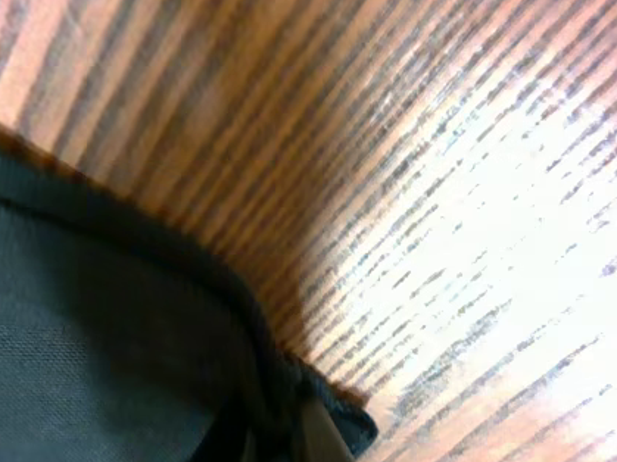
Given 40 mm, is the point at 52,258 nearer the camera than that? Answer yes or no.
No
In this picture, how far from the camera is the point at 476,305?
86 mm or so.
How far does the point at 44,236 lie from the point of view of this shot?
Estimated at 75 mm.
